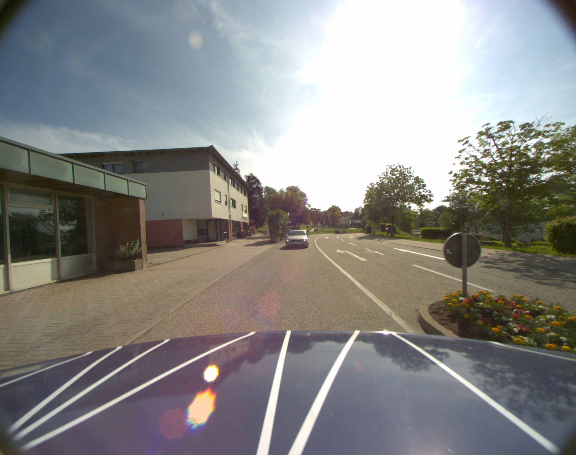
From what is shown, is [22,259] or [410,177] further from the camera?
[410,177]

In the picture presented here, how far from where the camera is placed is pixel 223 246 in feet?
63.0

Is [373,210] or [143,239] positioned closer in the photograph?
[143,239]

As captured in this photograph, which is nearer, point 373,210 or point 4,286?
point 4,286

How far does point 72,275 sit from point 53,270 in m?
0.62

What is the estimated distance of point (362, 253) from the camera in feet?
40.6

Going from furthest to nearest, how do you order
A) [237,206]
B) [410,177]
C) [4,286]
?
[410,177] → [237,206] → [4,286]

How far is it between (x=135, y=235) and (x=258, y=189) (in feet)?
150

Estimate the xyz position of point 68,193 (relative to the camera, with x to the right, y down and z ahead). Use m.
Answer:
(-6.55, -1.09, 6.01)

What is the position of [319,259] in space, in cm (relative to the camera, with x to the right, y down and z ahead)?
(160, 153, 1053)

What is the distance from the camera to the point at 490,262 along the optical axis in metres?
8.41

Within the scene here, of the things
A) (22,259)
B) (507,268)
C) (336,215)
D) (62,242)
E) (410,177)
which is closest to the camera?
(22,259)

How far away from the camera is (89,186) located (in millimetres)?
6024

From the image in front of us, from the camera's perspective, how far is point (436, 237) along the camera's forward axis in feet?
103

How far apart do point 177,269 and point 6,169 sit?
18.0 ft

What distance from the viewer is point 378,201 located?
32746 mm

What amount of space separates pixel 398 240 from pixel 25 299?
78.6 feet

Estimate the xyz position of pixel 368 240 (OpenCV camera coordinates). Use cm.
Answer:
(942, 121, 2399)

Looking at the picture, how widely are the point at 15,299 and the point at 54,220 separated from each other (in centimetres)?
231

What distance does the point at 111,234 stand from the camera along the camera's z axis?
26.2ft

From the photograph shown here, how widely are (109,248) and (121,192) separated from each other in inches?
97.9

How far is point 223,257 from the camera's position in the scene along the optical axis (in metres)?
12.3

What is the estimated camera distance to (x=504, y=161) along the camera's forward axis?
10.5 meters
